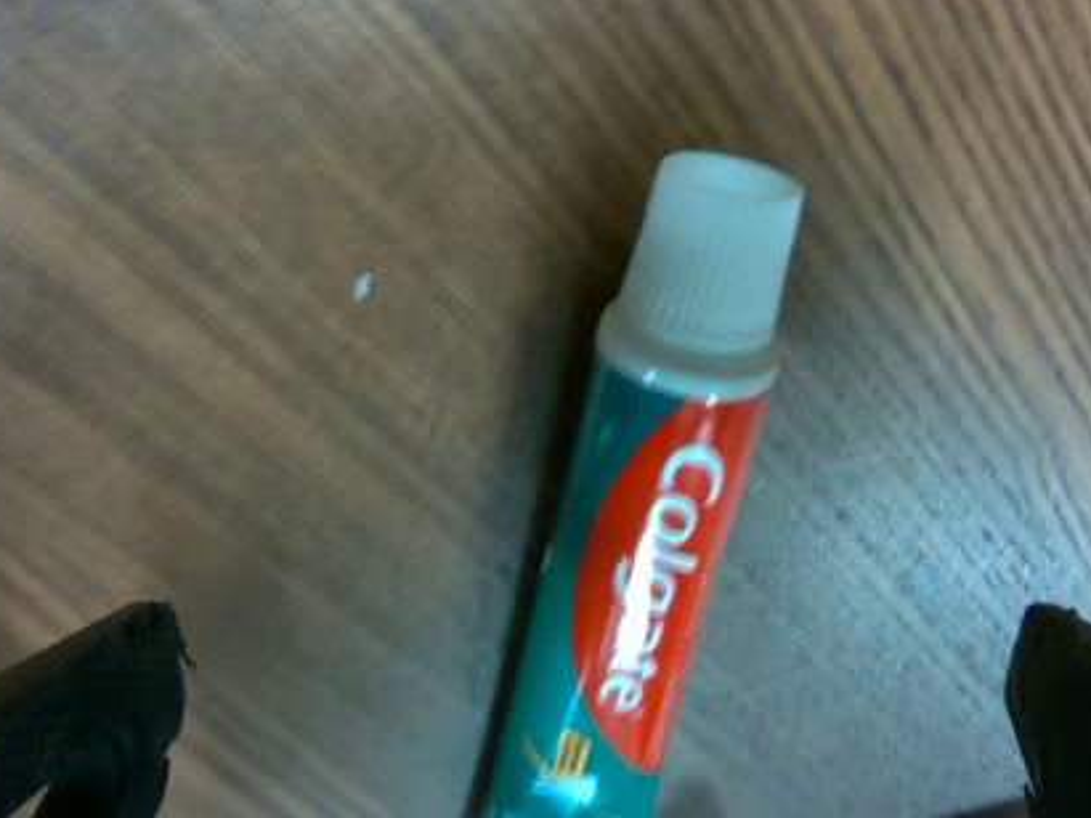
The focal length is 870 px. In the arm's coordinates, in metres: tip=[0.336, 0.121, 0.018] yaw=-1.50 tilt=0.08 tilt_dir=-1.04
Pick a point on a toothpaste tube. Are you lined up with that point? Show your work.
Toothpaste tube: at (659, 529)
Going straight down, the gripper lands at: (585, 567)
Gap right in the picture ≈ 0.010 m
Gap up in the picture ≈ 0.007 m
Picture right, in the arm's axes = (cos(yaw), sin(yaw)) = (cos(-1.50), sin(-1.50)) = (0.071, -0.997)
Picture up, in the arm's axes = (-sin(yaw), cos(yaw)) = (0.997, 0.071)
Move = gap right · picture right + gap up · picture up = 0.010 · (0.071, -0.997) + 0.007 · (0.997, 0.071) = (0.008, -0.009) m
Goal = tip + move = (0.336, 0.121) + (0.008, -0.009) = (0.344, 0.112) m
Distance to move = √(0.008² + (-0.009)²) = 0.012 m
Lined up (within 0.02 m)? 0.012 < 0.02, so yes
